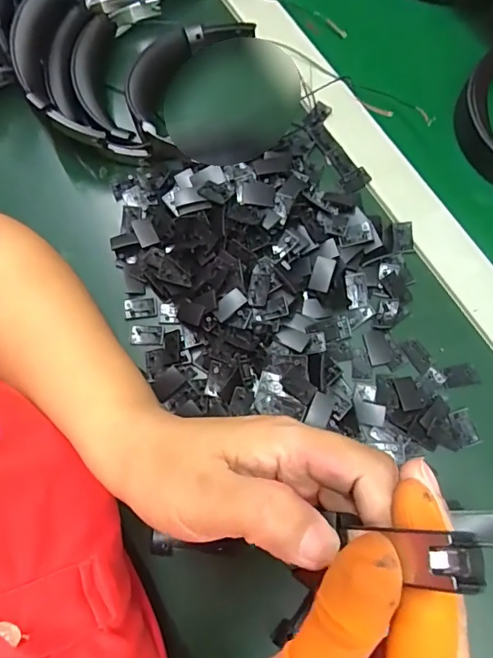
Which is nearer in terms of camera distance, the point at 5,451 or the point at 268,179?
the point at 5,451

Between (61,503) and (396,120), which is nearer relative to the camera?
(61,503)

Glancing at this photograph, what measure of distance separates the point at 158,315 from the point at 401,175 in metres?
0.230

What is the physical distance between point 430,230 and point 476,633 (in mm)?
286

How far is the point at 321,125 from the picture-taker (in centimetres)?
41.6

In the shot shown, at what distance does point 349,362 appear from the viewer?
354mm

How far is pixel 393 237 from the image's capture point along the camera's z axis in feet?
1.254

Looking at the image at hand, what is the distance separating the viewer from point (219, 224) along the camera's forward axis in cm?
36.8

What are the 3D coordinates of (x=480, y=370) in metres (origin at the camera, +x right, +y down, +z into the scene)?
(0.173, 0.030, 0.347)

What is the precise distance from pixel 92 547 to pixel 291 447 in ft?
0.361

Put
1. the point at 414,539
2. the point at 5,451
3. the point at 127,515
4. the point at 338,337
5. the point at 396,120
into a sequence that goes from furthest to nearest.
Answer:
the point at 396,120 → the point at 338,337 → the point at 127,515 → the point at 5,451 → the point at 414,539

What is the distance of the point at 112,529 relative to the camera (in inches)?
9.25

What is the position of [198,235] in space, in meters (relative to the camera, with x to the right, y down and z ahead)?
(-0.036, -0.071, 0.373)

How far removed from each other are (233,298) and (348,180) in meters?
0.145

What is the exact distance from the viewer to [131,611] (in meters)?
0.223

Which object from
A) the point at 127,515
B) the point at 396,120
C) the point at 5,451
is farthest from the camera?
the point at 396,120

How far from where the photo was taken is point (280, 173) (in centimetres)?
38.0

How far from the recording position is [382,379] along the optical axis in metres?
0.347

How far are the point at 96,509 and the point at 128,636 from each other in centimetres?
5.8

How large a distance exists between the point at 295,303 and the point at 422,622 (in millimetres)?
239

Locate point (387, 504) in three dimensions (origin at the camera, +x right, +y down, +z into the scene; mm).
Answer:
(49, 61, 163)

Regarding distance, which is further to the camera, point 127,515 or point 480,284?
point 480,284

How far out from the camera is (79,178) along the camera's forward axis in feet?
1.396
